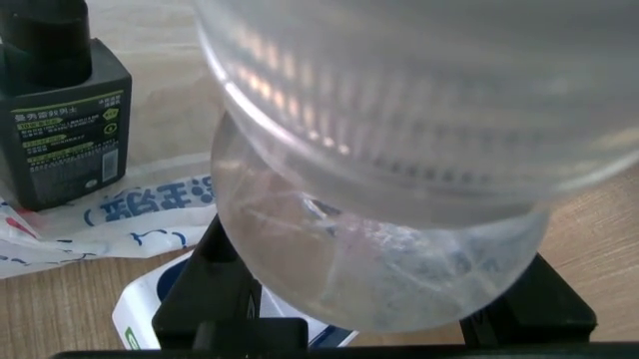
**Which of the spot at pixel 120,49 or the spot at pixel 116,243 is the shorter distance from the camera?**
The spot at pixel 116,243

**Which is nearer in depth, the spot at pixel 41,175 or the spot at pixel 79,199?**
The spot at pixel 41,175

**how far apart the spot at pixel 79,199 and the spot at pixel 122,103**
About 0.076 m

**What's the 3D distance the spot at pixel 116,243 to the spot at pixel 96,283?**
About 0.047 m

